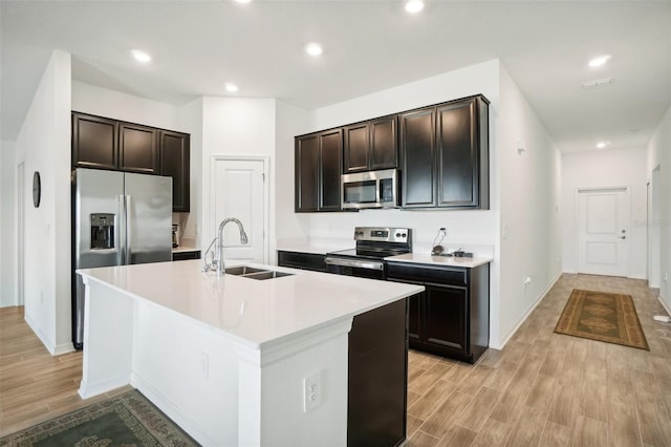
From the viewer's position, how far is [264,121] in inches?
175

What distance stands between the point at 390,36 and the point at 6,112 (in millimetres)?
4965

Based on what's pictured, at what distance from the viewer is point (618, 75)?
3627 millimetres

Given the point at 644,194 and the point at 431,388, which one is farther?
the point at 644,194

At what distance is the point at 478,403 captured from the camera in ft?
7.69

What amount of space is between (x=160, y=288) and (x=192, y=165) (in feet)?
10.2

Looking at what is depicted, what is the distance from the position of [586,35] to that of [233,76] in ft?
10.8

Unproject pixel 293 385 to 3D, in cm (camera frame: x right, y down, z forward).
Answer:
(-14, 54, 115)

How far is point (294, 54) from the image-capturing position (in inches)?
127

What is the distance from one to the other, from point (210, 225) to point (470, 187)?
119 inches

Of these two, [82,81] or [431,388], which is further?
[82,81]

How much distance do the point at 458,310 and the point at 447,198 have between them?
1.02 meters

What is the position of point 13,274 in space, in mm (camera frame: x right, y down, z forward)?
(-4874, 769, 5199)

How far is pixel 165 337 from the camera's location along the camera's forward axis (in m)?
2.22

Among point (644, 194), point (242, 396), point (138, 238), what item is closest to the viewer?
point (242, 396)

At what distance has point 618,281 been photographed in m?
6.71

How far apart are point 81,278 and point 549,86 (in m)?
5.32

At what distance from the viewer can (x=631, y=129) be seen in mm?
5676

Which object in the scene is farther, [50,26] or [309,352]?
[50,26]

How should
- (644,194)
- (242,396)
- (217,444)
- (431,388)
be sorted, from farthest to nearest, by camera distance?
(644,194) → (431,388) → (217,444) → (242,396)

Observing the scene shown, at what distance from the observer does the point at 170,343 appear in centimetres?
217

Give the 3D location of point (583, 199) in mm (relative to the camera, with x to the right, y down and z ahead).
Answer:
(5478, -521, 7598)

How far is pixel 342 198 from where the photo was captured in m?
4.08
